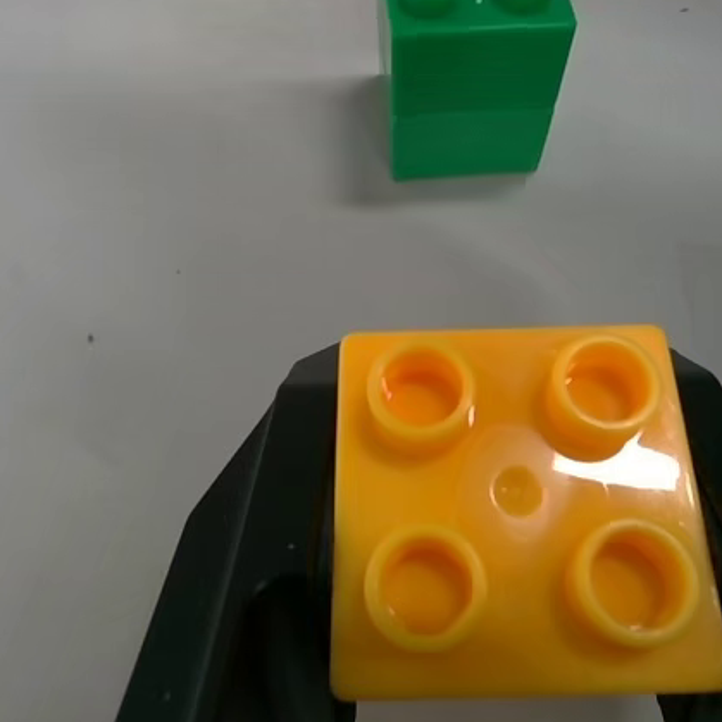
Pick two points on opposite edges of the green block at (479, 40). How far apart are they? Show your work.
True size ≈ 3.1 cm
Edge pixels: (390, 46), (572, 35)
Size in pixels = sqrt((572 - 390)^2 + (46 - 35)^2) = 182 px
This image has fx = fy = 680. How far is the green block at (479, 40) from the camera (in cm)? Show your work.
Distance = focal length * true size / size in pixels = 680 * 3.1 / 182 = 11.6 cm
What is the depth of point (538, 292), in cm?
12.9
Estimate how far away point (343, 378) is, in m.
0.07
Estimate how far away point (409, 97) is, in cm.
12.2
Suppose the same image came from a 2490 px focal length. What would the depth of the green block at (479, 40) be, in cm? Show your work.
Distance = focal length * true size / size in pixels = 2490 * 3.1 / 182 = 42.4 cm
